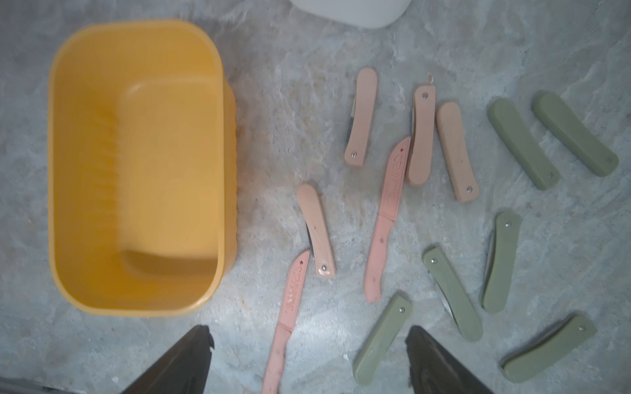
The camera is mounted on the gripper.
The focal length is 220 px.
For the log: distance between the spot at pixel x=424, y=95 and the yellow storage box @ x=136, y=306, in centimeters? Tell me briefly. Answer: Around 35.5 cm.
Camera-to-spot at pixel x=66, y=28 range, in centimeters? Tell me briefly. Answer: Somewhere near 28.5 cm.
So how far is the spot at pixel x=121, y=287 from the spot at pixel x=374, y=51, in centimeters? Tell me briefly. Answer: Roughly 38.4 cm in a straight line.
